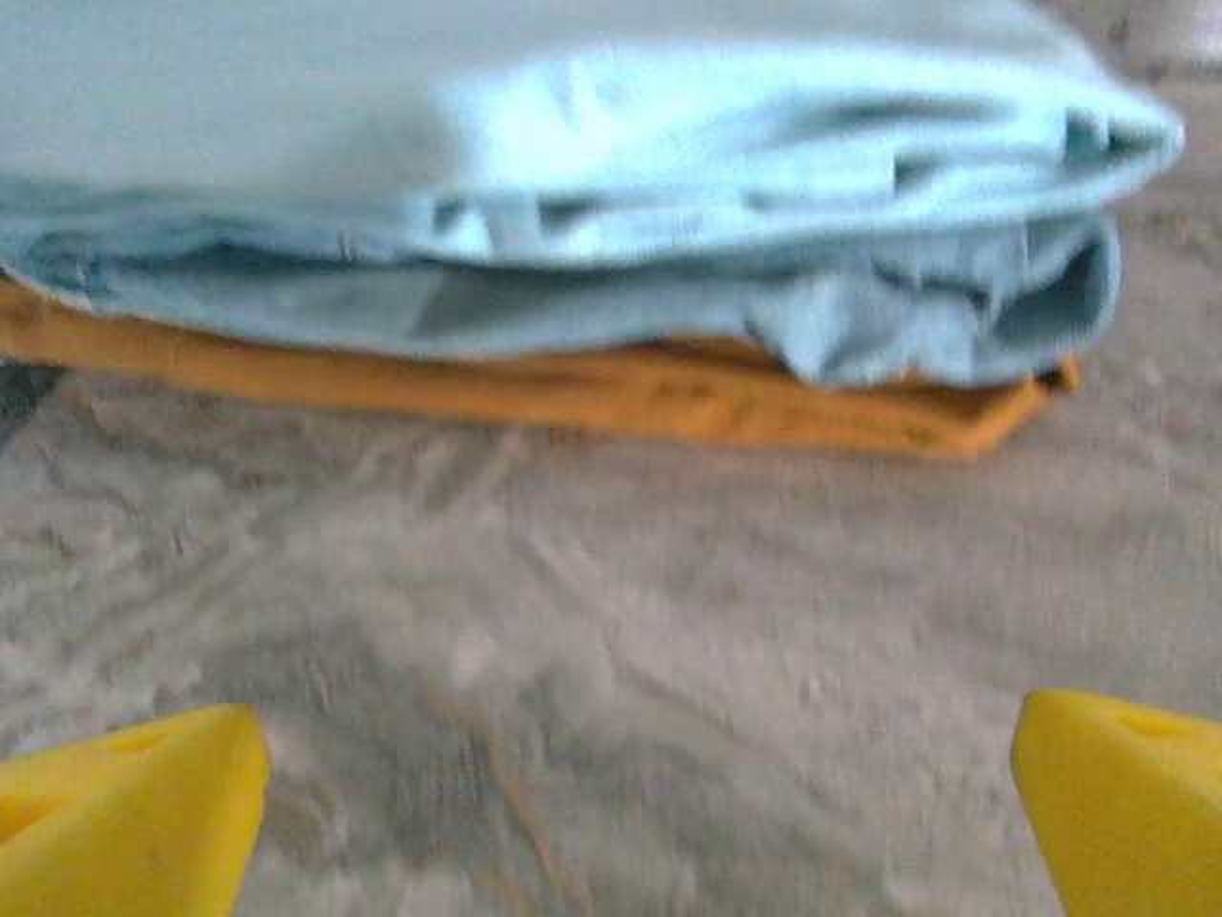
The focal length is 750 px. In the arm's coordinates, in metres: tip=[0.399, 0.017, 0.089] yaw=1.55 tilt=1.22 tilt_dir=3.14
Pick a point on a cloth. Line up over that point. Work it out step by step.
Cloth: pixel (854, 186)
Where the gripper would land: (652, 900)
Error right in the picture ≈ 0.052 m
Error up in the picture ≈ 0.126 m
Picture right, in the arm's axes = (cos(yaw), sin(yaw)) = (cos(1.55), sin(1.55)) = (0.021, 1.000)
Picture up, in the arm's axes = (-sin(yaw), cos(yaw)) = (-1.000, 0.021)
Move = error right * picture right + error up * picture up = 0.052 * (0.021, 1.000) + 0.126 * (-1.000, 0.021) = (-0.125, 0.055) m
Target = tip + move = (0.399, 0.017) + (-0.125, 0.055) = (0.274, 0.072) m
Length of the move = sqrt((-0.125)^2 + 0.055^2) = 0.137 m
Already lined up (within 0.02 m)? 0.137 >= 0.02, so no
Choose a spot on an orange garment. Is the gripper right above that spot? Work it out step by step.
Orange garment: pixel (722, 392)
Where the gripper would land: (652, 900)
Error right in the picture ≈ 0.024 m
Error up in the picture ≈ 0.120 m
Picture right, in the arm's axes = (cos(yaw), sin(yaw)) = (cos(1.55), sin(1.55)) = (0.021, 1.000)
Picture up, in the arm's axes = (-sin(yaw), cos(yaw)) = (-1.000, 0.021)
Move = error right * picture right + error up * picture up = 0.024 * (0.021, 1.000) + 0.120 * (-1.000, 0.021) = (-0.119, 0.027) m
Target = tip + move = (0.399, 0.017) + (-0.119, 0.027) = (0.280, 0.044) m
Length of the move = sqrt((-0.119)^2 + 0.027^2) = 0.122 m
Lined up (within 0.02 m)? 0.122 >= 0.02, so no
